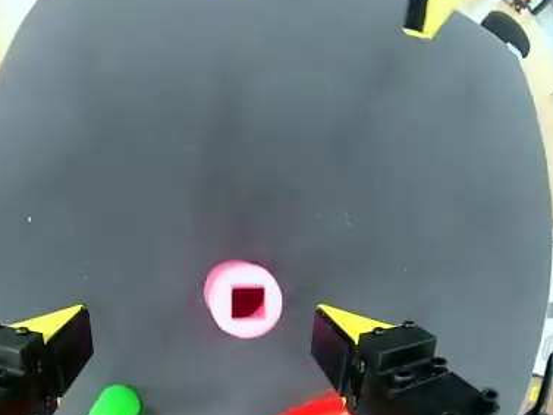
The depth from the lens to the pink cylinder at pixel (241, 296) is 5.5 in.
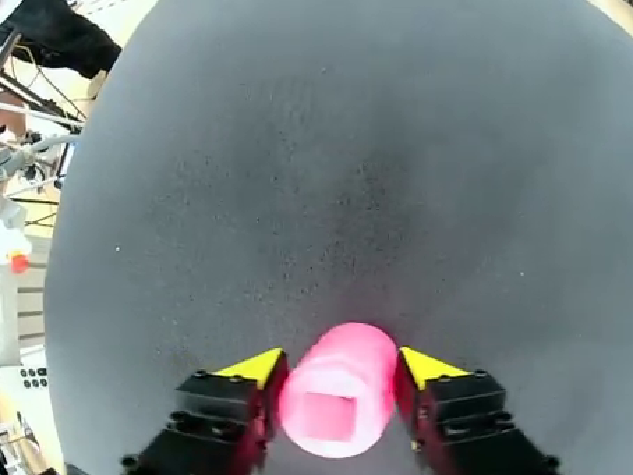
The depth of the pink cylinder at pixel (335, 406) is 2.8 in.
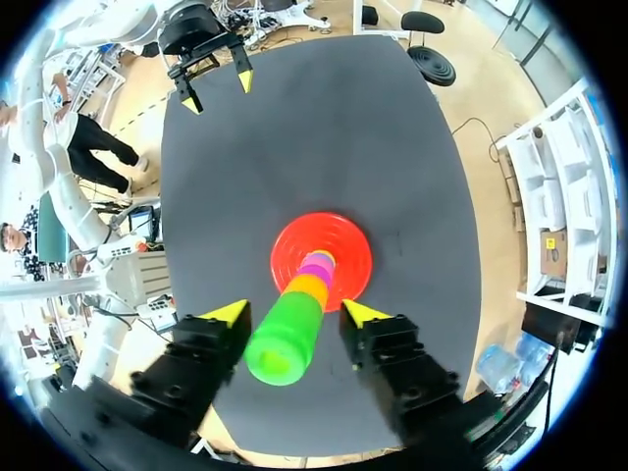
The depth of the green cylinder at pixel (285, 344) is 3.4 in.
